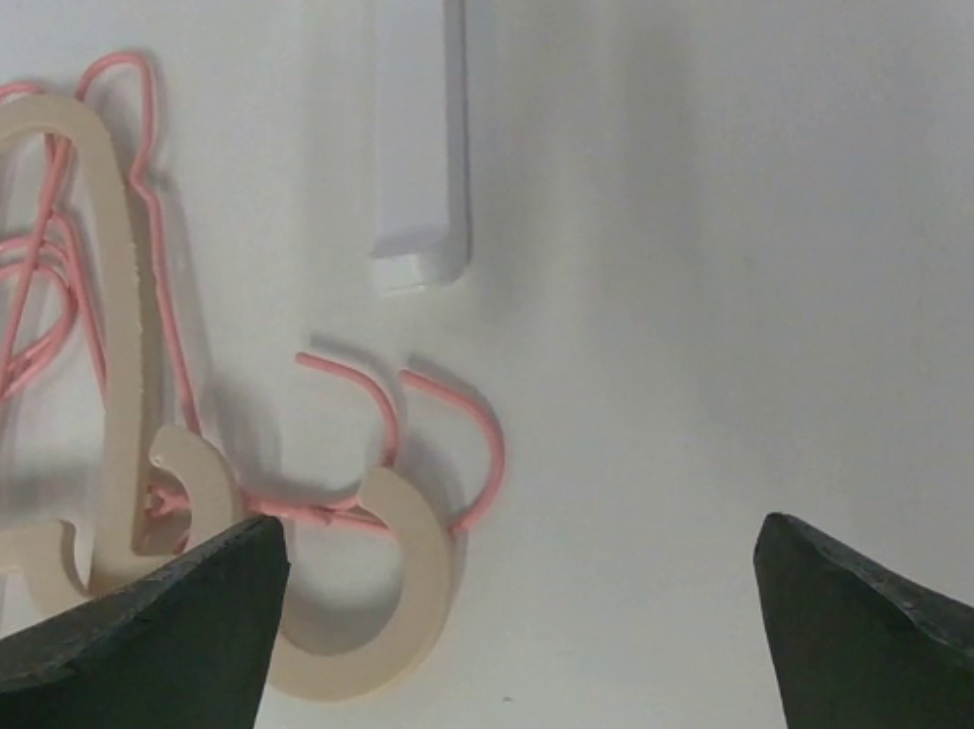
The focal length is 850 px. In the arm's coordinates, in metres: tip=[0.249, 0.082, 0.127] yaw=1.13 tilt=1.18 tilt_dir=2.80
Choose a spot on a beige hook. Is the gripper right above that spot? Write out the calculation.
Beige hook: at (329, 679)
Going straight down, the gripper lands at: (609, 592)
Error right in the image: about -0.087 m
Error up in the image: about -0.027 m
Image right, in the arm's axes = (cos(yaw), sin(yaw)) = (cos(1.13), sin(1.13)) = (0.427, 0.904)
Image up, in the arm's axes = (-sin(yaw), cos(yaw)) = (-0.904, 0.427)
Move = error right * image right + error up * image up = -0.087 * (0.427, 0.904) + (-0.027) * (-0.904, 0.427) = (-0.013, -0.090) m
Target = tip + move = (0.249, 0.082) + (-0.013, -0.090) = (0.236, -0.008) m
Distance to move = sqrt((-0.013)^2 + (-0.090)^2) = 0.091 m
Lined up (within 0.02 m)? 0.091 >= 0.02, so no
